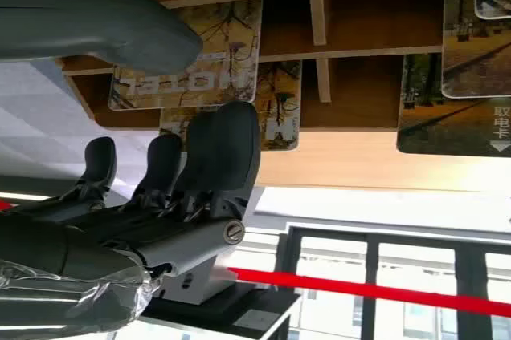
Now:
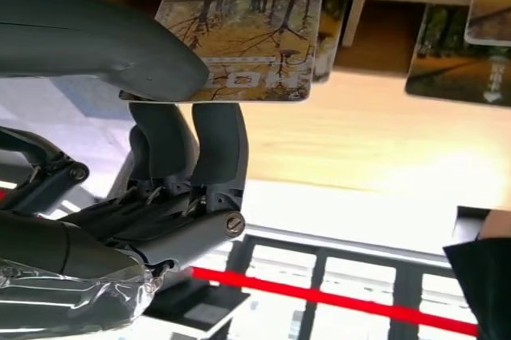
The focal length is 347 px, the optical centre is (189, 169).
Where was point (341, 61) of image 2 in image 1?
[322, 119]
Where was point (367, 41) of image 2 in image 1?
[345, 91]
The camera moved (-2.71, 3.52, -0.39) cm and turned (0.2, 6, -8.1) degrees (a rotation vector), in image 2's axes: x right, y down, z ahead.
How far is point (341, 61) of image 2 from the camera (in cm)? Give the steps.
Match in image 1: (322, 119)
Lens distortion: small
Corrected for the turn = (322, 119) rotated by (-0.2, -6, 8.1) degrees = (287, 138)
Parallax in y = 138 - 61 = 77 px
Pixels from centre = 138 - 169 = -31 px
Depth = (focal length * move down - pixels from centre * move ahead) / parallax = (347 * 3.52 - (-31) * (-0.39)) / 77 = (1221.44 - 12.09) / 77 = 1209.35 / 77 = 15.7 cm
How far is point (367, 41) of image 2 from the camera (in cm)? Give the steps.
Match in image 1: (345, 91)
Lens distortion: small
Corrected for the turn = (345, 91) rotated by (-0.2, -6, 8.1) degrees = (312, 115)
Parallax in y = 115 - 41 = 74 px
Pixels from centre = 115 - 169 = -54 px
Depth = (focal length * move down - pixels from centre * move ahead) / parallax = (347 * 3.52 - (-54) * (-0.39)) / 74 = (1221.44 - 21.06) / 74 = 1200.38 / 74 = 16.2 cm
